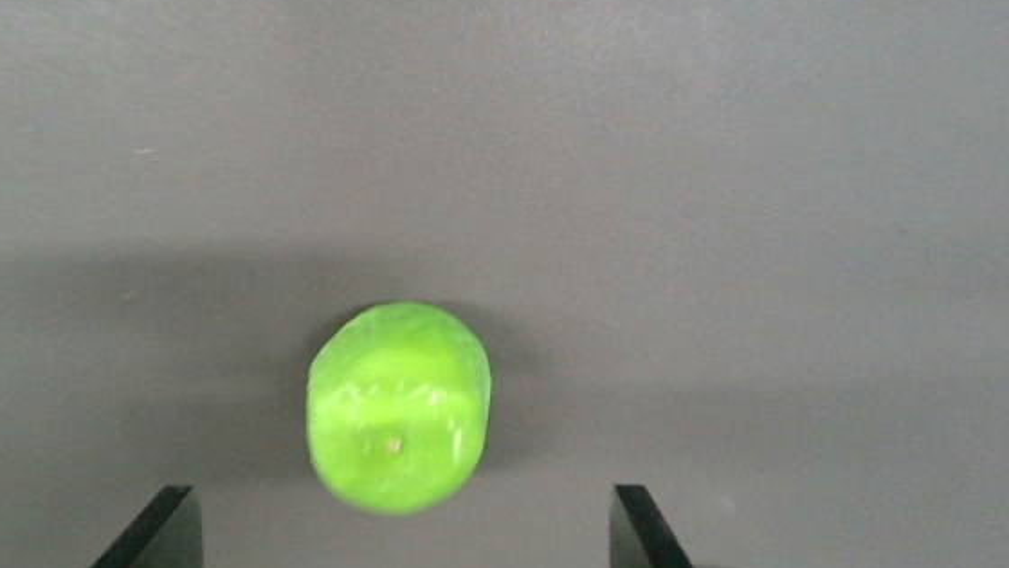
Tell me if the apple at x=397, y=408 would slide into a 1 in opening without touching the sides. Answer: Nope.
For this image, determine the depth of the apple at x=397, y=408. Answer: Roughly 9.2 in.
